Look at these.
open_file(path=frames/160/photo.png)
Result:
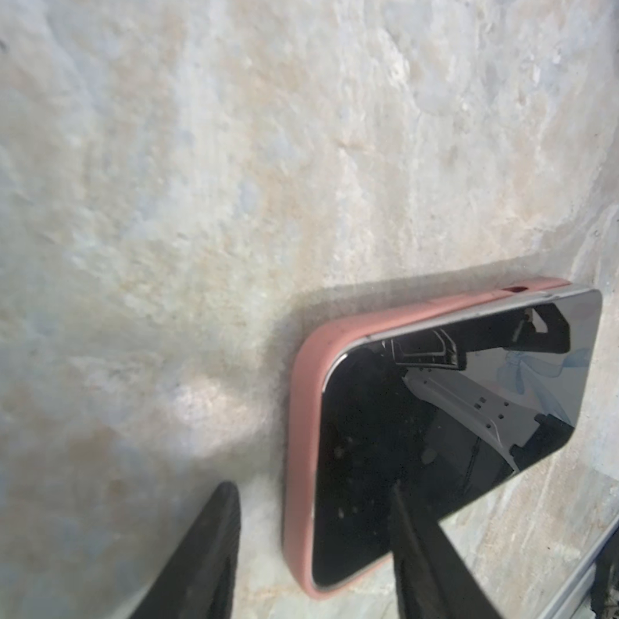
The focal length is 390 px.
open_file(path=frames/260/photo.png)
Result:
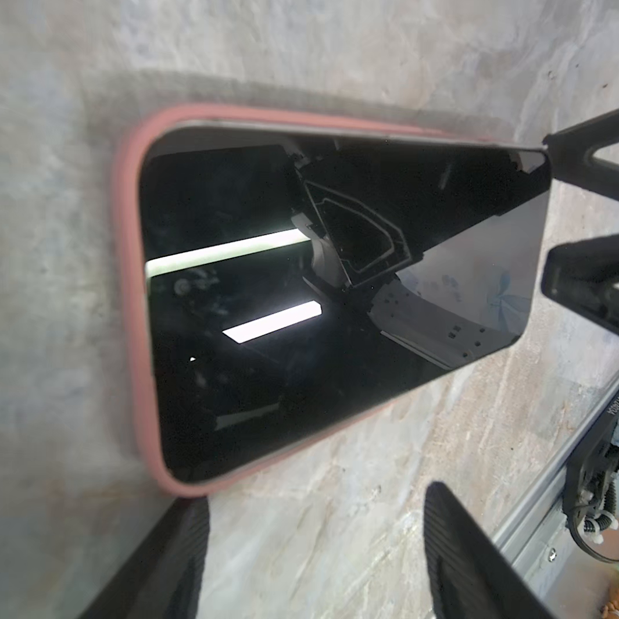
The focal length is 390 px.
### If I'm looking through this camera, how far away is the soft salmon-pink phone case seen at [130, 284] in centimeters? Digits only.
7.1

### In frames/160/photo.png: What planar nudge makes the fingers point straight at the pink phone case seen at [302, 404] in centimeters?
0.2 left / 1.9 up

